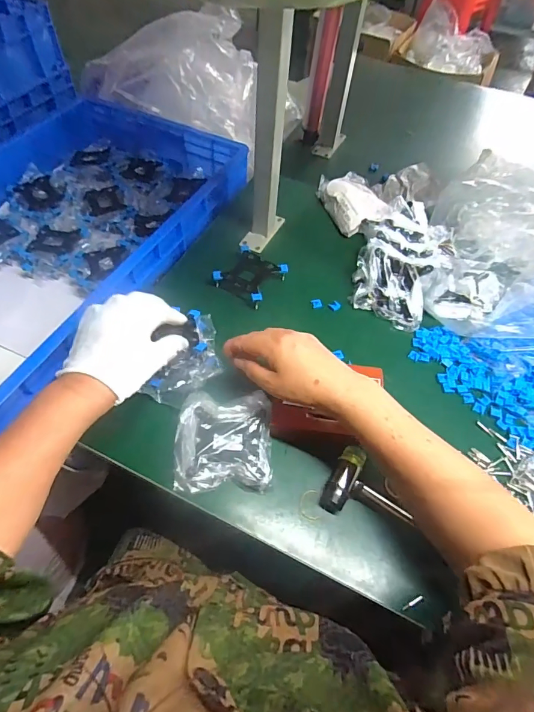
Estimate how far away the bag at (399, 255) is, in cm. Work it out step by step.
Opposite edges: (413, 200), (382, 318)
True size ≈ 19.3 cm
Size in pixels = √((413 - 382)² + (318 - 200)²) = 122 px
Focal length ≈ 410 px
Depth = focal length × true size / size in pixels = 410 × 19.3 / 122 = 64.9 cm
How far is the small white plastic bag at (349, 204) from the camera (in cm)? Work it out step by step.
Opposite edges: (322, 175), (358, 232)
True size ≈ 12.2 cm
Size in pixels = √((358 - 322)² + (232 - 175)²) = 67 px
Depth = focal length × true size / size in pixels = 410 × 12.2 / 67 = 74.7 cm
